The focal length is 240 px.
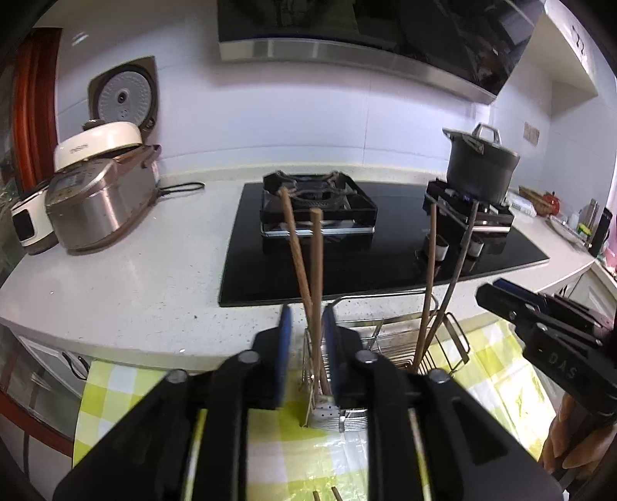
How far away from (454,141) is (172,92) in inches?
31.52

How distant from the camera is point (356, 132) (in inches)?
26.70

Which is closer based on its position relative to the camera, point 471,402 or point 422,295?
point 471,402

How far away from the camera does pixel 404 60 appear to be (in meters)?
0.455

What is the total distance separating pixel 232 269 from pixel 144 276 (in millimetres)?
157

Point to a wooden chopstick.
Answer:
(317, 270)

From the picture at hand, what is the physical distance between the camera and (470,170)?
17.87 inches

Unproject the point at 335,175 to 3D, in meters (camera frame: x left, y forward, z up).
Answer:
(-0.064, 0.523, 0.179)

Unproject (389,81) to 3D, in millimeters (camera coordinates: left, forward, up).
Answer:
(-261, 578, 550)

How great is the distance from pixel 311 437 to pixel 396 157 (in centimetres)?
82.2

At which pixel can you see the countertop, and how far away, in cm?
[127, 278], 31.5 cm

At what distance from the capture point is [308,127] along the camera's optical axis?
2.140 ft

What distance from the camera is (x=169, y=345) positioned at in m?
0.229

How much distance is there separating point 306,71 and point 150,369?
2.611 feet

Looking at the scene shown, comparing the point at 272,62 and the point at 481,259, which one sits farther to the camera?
the point at 272,62

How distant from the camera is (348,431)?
240 mm

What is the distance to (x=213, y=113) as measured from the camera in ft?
1.888

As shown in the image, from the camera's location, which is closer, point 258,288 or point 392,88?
point 258,288

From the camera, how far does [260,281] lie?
32.1cm
